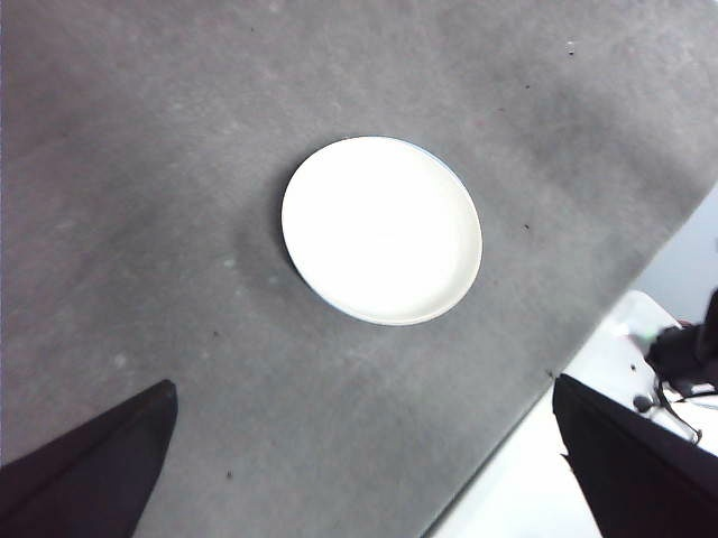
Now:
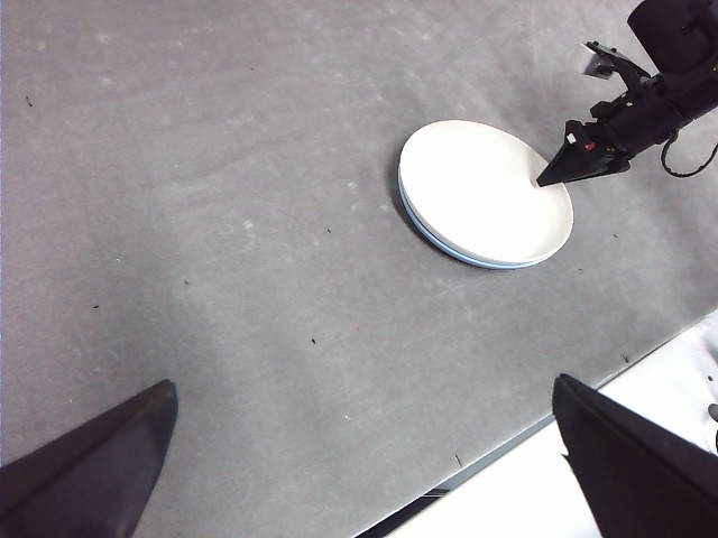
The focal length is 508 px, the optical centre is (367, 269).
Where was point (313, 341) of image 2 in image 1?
[229, 476]
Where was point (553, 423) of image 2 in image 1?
[486, 472]
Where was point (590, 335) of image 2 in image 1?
[512, 359]
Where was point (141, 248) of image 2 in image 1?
[9, 436]
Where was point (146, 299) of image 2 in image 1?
hidden
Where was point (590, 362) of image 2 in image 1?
[515, 390]
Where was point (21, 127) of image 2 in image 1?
out of view
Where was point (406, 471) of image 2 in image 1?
out of view
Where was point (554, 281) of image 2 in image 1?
[470, 307]
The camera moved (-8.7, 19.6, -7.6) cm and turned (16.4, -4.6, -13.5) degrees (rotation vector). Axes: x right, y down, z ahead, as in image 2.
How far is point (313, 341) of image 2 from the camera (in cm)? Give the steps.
In image 1: (229, 476)
Lens distortion: small
Without the rotation = (229, 476) rotated by (-16.4, 4.6, 13.5) degrees = (184, 622)
Disparity in y = 622 - 341 = 281 px
Pixels from centre = 622 - 269 = 353 px
Depth = (focal length * move down - pixels from centre * move ahead) / disparity = (508 * 19.6 - 353 * (-7.6)) / 281 = (9956.8 - (-2682.8)) / 281 = 12639.6 / 281 = 45.0 cm
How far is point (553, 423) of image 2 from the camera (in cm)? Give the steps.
In image 1: (486, 472)
Lens distortion: small
Without the rotation = (486, 472) rotated by (-16.4, 4.6, 13.5) degrees = (476, 709)
Disparity in y = 709 - 423 = 286 px
Pixels from centre = 709 - 269 = 440 px
Depth = (focal length * move down - pixels from centre * move ahead) / disparity = (508 * 19.6 - 440 * (-7.6)) / 286 = (9956.8 - (-3344)) / 286 = 13300.8 / 286 = 46.5 cm
